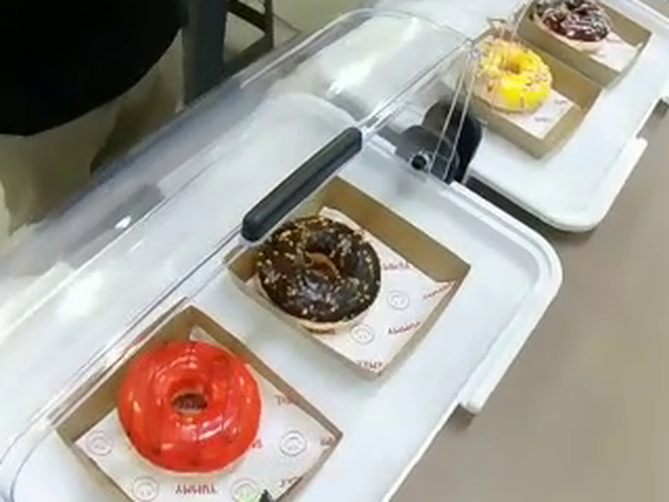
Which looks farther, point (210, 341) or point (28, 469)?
point (210, 341)

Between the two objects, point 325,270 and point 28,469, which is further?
point 325,270

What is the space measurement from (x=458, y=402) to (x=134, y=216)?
296 mm

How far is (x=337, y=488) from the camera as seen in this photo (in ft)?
1.665

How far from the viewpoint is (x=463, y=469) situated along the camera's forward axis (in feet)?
1.824

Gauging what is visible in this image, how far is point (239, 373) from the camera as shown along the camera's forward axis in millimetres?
513

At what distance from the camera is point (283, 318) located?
1.886ft

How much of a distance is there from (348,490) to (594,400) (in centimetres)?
26.1

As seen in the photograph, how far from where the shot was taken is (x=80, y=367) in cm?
51.0

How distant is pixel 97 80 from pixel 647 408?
0.651 meters

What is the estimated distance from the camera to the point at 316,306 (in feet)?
1.898

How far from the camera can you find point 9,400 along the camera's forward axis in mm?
482

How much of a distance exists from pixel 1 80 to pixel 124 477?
46.7 cm

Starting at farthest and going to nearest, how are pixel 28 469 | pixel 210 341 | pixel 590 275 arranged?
pixel 590 275 > pixel 210 341 > pixel 28 469

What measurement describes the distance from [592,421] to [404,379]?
182 mm

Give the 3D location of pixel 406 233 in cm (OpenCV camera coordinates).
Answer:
(6.2, -1.5, 65.2)

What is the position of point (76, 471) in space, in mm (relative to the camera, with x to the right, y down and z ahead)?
(-169, 140, 458)

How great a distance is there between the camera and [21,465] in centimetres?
44.7

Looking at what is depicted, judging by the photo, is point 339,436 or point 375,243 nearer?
point 339,436

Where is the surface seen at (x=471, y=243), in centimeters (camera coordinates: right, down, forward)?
(12.7, -0.7, 69.7)

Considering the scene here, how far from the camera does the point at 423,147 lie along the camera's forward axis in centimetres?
70.1

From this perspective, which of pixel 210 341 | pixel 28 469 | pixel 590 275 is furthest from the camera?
pixel 590 275

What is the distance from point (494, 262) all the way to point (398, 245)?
9.9 cm
